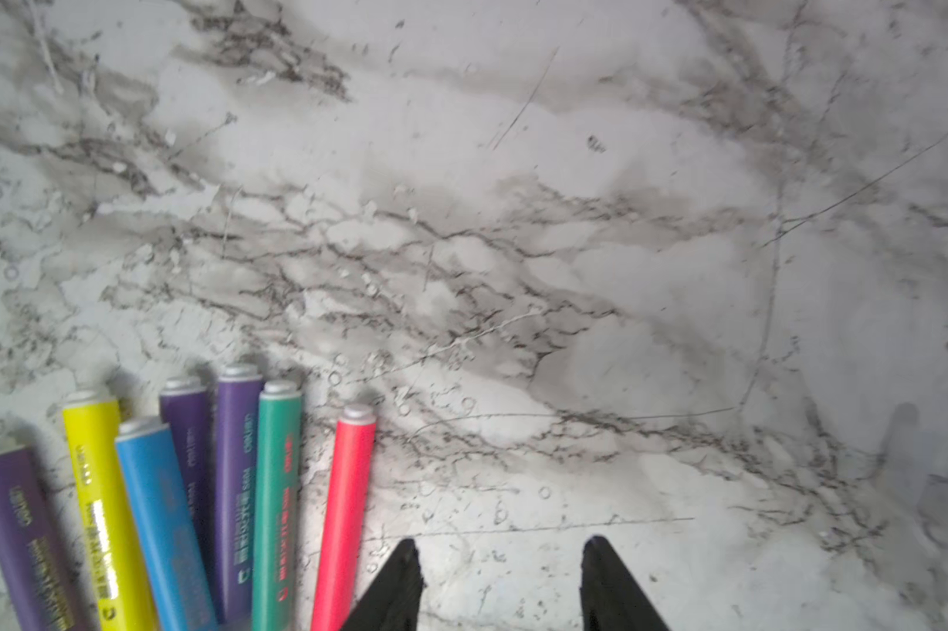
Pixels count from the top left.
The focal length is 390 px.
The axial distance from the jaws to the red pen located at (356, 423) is 7.0 cm.
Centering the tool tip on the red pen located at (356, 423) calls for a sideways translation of 6.3 cm to the left.
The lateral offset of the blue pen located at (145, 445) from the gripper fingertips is 13.3 cm to the left.
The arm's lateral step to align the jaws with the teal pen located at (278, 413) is 9.4 cm to the left.
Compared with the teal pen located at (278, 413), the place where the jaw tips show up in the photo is lower.
